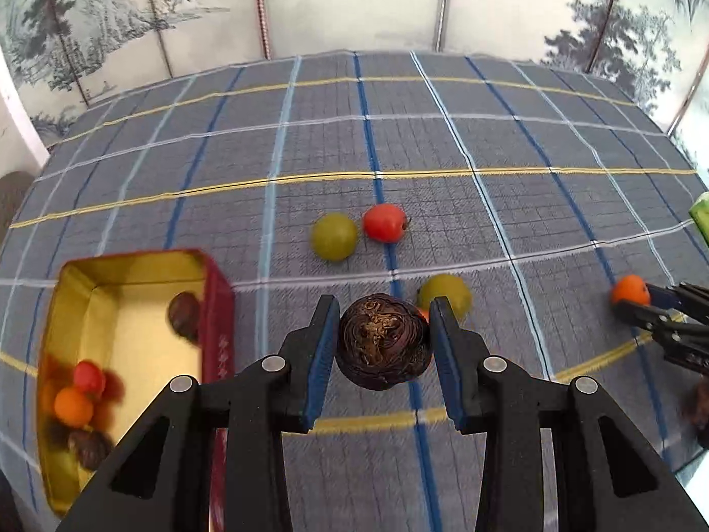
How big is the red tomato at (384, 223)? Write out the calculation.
True size ≈ 3.5 cm
Endpoints: (362, 223), (407, 223)
Size in pixels = 407 - 362 = 45 px
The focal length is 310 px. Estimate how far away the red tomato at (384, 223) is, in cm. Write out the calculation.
Depth = focal length * true size / size in pixels = 310 * 3.5 / 45 = 24.1 cm
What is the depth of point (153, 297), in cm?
21.1
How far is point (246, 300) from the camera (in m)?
0.220
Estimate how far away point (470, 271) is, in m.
0.245
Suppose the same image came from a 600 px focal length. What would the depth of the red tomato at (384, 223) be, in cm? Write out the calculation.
Depth = focal length * true size / size in pixels = 600 * 3.5 / 45 = 46.7 cm
